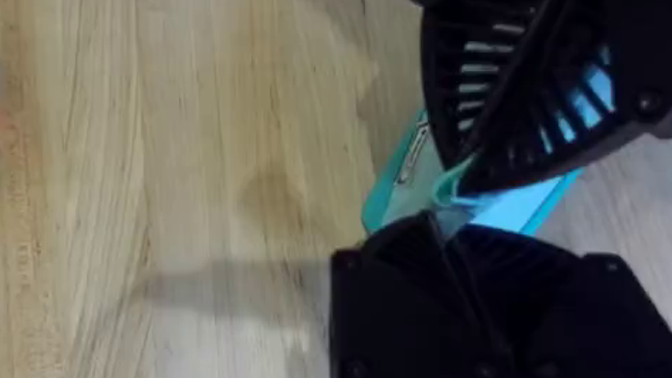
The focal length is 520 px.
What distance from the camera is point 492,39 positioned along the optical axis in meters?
0.17

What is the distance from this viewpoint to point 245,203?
11.37 inches

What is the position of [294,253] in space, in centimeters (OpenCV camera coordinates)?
(-2.3, 3.5, 28.2)

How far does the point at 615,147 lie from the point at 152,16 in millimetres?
273

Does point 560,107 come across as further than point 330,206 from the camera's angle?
No

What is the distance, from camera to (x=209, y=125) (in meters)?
0.30

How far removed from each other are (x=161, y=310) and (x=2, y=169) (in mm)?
128

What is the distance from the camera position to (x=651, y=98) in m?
0.13

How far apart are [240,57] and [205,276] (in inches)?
5.12

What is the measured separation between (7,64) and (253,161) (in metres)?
0.17

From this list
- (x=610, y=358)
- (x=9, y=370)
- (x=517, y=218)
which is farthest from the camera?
(x=9, y=370)

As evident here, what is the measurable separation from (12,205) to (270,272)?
6.10 inches

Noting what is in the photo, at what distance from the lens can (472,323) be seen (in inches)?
5.24

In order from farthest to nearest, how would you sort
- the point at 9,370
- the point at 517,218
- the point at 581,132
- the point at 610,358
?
the point at 9,370 → the point at 517,218 → the point at 581,132 → the point at 610,358

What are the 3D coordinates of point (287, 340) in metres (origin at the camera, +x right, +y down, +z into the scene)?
(-0.026, 0.080, 0.272)

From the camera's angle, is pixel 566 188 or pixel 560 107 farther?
pixel 566 188

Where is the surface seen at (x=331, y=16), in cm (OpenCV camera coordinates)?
(-0.3, -10.3, 31.3)

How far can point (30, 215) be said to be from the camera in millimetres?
291

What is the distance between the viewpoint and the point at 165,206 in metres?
0.29

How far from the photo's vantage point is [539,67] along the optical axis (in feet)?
0.52

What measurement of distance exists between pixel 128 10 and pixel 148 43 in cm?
2.6

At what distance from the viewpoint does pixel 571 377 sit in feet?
0.36

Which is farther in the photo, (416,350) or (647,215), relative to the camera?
(647,215)
